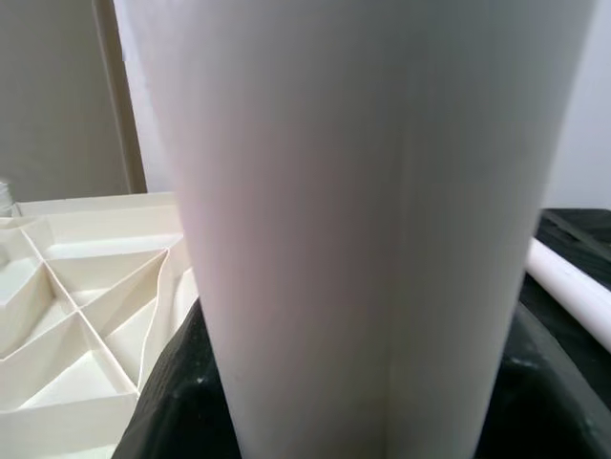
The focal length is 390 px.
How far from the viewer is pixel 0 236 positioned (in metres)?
0.335

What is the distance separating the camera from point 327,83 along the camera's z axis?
0.043 metres

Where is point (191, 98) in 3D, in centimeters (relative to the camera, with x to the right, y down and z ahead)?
(-1.4, -1.6, 4.9)

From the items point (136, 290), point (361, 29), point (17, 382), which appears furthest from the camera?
point (136, 290)

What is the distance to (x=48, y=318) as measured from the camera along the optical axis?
0.259 m

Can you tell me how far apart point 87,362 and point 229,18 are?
9.94 inches

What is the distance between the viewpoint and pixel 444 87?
4.3 cm

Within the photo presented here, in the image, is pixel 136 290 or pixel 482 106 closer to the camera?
pixel 482 106

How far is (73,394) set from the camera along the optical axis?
0.700 feet

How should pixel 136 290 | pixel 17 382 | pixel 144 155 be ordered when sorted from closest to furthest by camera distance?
pixel 17 382 < pixel 136 290 < pixel 144 155

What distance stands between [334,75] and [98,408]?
214 mm

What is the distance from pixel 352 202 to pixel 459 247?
0.016 metres

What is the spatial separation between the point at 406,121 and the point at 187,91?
27 mm

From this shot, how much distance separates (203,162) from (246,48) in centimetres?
1.6

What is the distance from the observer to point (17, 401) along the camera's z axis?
8.08 inches

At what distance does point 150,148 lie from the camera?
508mm

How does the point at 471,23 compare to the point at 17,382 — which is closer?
the point at 471,23

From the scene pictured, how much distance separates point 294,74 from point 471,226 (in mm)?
29

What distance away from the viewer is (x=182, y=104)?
0.163 ft

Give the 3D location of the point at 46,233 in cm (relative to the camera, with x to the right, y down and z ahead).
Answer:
(-24.1, 0.6, 35.8)

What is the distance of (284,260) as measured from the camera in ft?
0.169

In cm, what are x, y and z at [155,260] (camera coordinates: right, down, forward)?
(-11.6, 2.6, 30.0)
